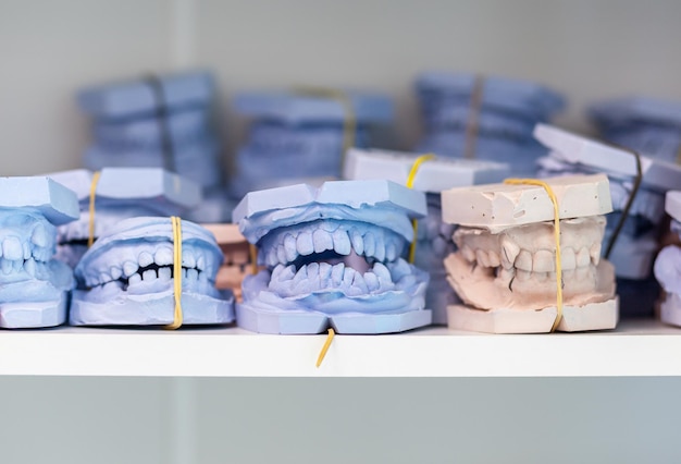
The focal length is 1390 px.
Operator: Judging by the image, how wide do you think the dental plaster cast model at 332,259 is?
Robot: 2.4 inches
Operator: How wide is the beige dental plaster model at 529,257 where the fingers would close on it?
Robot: 2.3 inches
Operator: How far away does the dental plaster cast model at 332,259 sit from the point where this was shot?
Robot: 20.0 inches
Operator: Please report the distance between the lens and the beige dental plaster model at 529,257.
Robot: 19.9 inches
